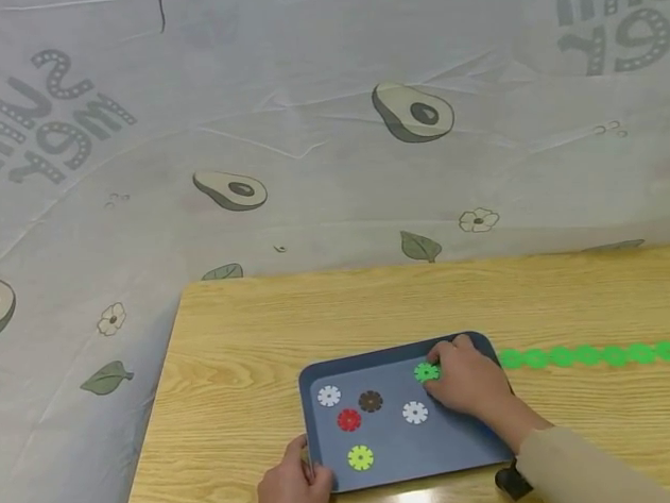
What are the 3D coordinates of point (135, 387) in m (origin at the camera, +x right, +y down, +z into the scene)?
(-0.329, 0.248, 0.819)

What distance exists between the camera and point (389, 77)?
0.56 m

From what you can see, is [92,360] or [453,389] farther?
[92,360]

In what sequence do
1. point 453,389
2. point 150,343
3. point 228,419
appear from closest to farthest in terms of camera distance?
point 453,389, point 228,419, point 150,343

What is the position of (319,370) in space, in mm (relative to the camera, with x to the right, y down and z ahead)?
(-24, 191, 733)

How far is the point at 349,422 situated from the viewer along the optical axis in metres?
0.68

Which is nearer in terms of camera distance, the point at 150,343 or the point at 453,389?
the point at 453,389

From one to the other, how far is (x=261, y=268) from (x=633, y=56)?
59.6 centimetres

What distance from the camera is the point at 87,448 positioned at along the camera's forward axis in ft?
2.39

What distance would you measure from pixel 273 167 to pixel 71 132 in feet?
0.81

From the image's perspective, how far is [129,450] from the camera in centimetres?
81.6

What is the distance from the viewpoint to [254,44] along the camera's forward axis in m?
0.53

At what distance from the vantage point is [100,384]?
74.1 centimetres

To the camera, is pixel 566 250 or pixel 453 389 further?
pixel 566 250

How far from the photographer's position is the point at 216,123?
1.994 ft

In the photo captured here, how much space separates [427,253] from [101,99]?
518 mm

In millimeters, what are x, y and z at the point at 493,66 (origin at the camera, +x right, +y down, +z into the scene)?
(165, -215, 535)

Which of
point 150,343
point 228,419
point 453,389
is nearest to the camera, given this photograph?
point 453,389

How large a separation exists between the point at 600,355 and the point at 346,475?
37.1 cm

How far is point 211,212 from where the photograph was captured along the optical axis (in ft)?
2.44

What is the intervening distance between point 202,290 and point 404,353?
14.57 inches

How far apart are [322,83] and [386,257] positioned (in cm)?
34.6

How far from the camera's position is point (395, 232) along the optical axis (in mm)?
775
